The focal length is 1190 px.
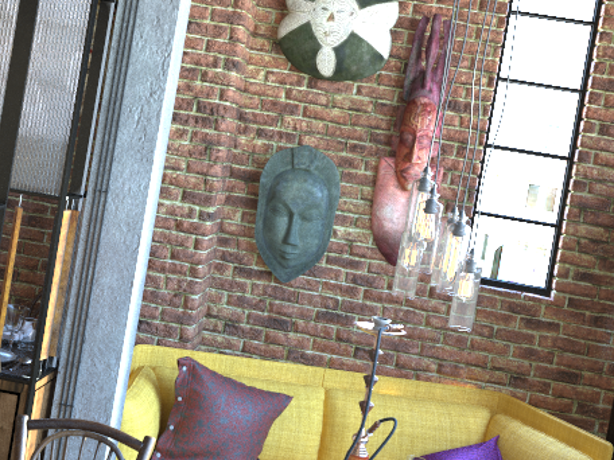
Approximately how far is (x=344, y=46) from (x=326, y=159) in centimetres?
51

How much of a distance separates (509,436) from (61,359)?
2.07 meters

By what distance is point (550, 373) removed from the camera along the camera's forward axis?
213 inches

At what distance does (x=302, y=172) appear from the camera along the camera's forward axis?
5.34 m

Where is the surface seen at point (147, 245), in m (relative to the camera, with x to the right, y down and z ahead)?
(-0.55, 0.05, 4.09)

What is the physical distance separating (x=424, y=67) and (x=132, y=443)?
2808 mm

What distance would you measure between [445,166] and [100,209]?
6.40ft

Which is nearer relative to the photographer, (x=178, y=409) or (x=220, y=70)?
(x=178, y=409)

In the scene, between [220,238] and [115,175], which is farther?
[220,238]

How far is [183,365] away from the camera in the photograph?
4707 mm

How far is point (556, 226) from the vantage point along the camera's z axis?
5462 millimetres

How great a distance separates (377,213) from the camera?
5.38 m

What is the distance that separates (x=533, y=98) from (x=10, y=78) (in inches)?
117

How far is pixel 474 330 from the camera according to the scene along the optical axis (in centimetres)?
542

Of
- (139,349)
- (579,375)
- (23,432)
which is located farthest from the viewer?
(579,375)

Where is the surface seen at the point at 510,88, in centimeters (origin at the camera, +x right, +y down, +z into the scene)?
(93, -65, 547)

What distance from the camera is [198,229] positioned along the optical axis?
511cm

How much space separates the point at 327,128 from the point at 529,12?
1.05 m

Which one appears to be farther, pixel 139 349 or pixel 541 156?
pixel 541 156

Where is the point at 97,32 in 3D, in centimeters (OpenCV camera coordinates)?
(-70, -66, 393)

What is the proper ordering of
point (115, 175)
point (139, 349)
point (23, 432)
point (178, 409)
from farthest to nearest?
point (139, 349) > point (178, 409) > point (115, 175) > point (23, 432)

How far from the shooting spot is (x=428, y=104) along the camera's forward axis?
5.24 meters

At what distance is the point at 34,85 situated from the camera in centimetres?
370
